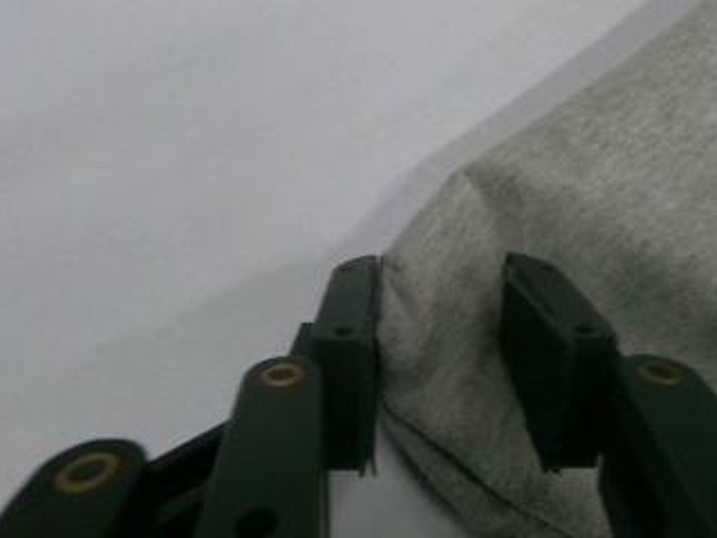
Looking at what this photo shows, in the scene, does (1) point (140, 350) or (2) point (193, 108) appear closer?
(1) point (140, 350)

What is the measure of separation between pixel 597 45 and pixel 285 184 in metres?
0.11

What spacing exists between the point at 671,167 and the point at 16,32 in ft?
0.53

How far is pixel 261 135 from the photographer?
0.13 meters

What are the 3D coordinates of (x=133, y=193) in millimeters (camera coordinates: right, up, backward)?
(-52, 18, -117)

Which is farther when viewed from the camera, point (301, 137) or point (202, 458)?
point (301, 137)

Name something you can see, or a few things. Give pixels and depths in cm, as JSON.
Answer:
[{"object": "grey folded garment", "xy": [644, 225], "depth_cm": 9.3}]

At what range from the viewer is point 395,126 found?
0.13 m

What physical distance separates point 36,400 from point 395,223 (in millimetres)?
85

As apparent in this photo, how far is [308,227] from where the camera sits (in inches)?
4.68

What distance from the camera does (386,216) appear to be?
0.12m

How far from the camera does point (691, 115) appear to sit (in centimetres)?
11.0

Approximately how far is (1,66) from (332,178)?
8.5 cm

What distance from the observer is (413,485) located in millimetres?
96

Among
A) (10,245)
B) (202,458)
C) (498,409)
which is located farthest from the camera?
(10,245)

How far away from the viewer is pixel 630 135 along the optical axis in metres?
0.10

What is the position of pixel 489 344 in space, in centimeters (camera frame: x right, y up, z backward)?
(2.5, -1.4, -9.2)

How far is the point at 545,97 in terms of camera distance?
0.14 metres
